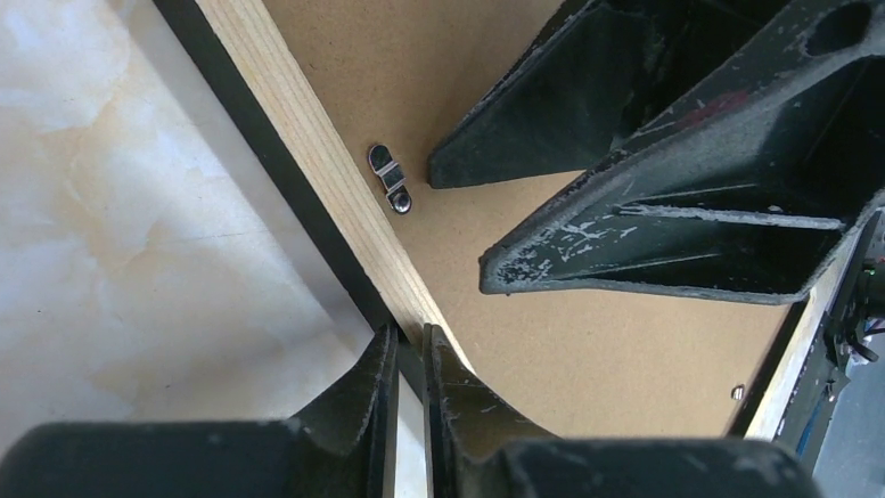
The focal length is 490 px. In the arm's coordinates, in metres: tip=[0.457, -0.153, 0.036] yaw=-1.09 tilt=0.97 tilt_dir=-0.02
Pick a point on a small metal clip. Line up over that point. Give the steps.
Small metal clip: pixel (386, 168)
Going straight down, the gripper lands at: (410, 337)
Error right in the image ≈ -0.005 m
Error up in the image ≈ 0.051 m
Image right, in the arm's axes = (cos(yaw), sin(yaw)) = (cos(-1.09), sin(-1.09)) = (0.462, -0.887)
Image up, in the arm's axes = (-sin(yaw), cos(yaw)) = (0.887, 0.462)
Move = error right * image right + error up * image up = -0.005 * (0.462, -0.887) + 0.051 * (0.887, 0.462) = (0.043, 0.028) m
New position = tip + move = (0.457, -0.153) + (0.043, 0.028) = (0.500, -0.125) m
Distance to move = sqrt(0.043^2 + 0.028^2) = 0.051 m
Lined up before the move (within 0.02 m)? 0.051 >= 0.02, so no
